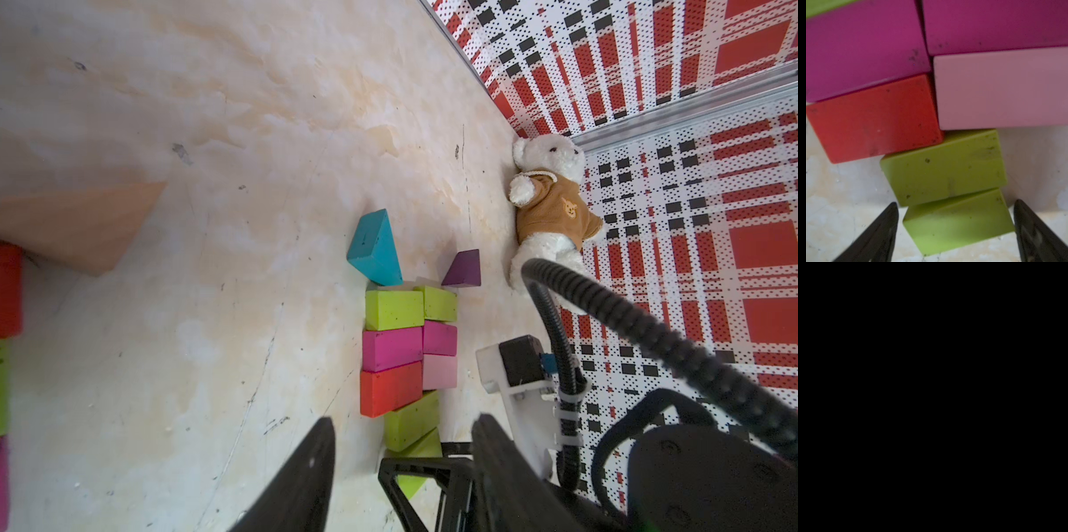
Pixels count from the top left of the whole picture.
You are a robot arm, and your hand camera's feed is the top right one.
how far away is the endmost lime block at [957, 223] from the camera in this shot 84mm
